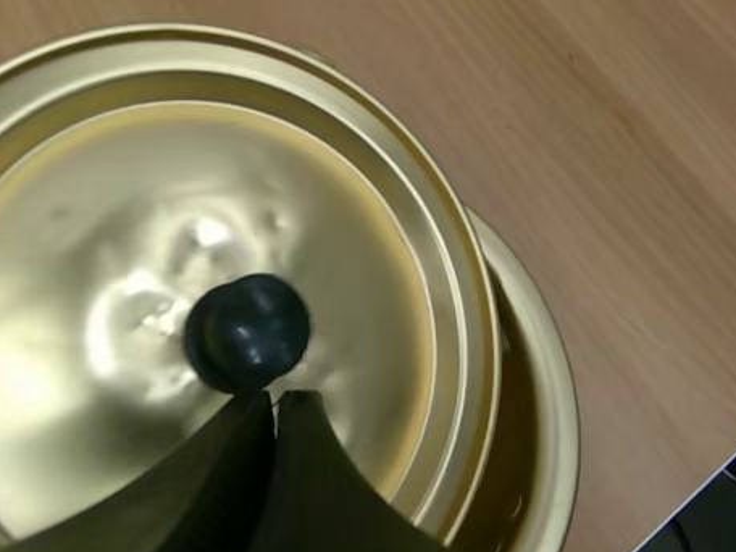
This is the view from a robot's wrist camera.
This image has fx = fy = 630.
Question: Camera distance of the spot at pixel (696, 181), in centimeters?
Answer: 33.4 cm

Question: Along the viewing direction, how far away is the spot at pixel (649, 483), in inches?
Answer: 10.5 in

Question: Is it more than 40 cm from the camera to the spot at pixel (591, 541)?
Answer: Nope

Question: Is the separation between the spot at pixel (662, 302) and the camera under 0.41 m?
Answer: Yep

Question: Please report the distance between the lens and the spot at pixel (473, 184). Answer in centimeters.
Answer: 30.5 cm

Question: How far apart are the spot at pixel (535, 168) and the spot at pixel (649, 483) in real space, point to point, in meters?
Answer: 0.153 m

